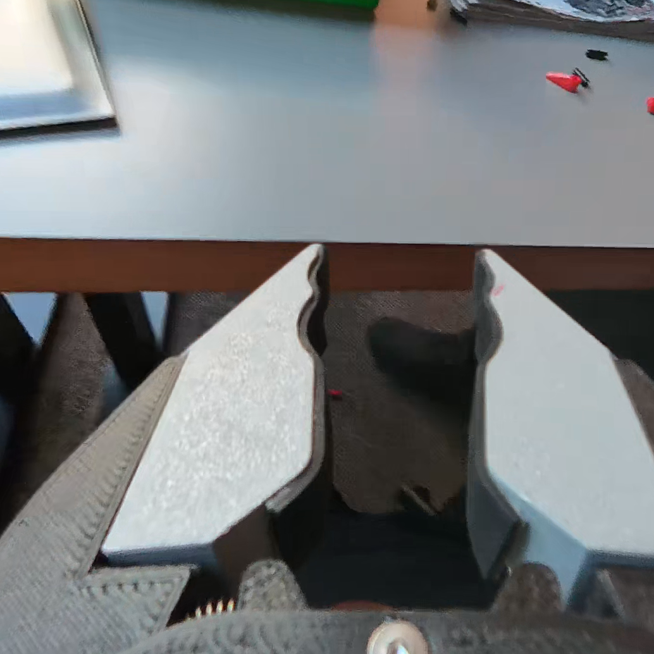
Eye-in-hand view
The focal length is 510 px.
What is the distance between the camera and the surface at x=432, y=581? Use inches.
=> 11.4 in.
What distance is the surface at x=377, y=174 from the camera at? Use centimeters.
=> 23.5 cm.
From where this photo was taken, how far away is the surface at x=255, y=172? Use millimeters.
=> 228 mm.
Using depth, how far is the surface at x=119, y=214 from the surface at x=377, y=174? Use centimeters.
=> 10.9 cm.
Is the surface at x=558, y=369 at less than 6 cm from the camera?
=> No.
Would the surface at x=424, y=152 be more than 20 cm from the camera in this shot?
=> Yes.
